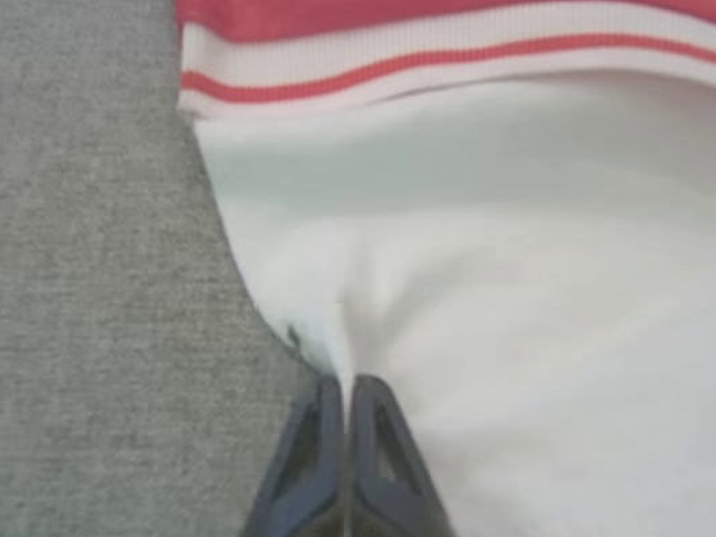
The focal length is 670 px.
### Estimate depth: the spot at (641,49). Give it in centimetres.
11.6 centimetres

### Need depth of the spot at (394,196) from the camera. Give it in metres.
0.116 metres

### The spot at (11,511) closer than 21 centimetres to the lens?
yes

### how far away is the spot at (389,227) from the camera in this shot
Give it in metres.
0.114 metres

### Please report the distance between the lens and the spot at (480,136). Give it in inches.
4.5 inches

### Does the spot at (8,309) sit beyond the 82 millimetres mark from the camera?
yes

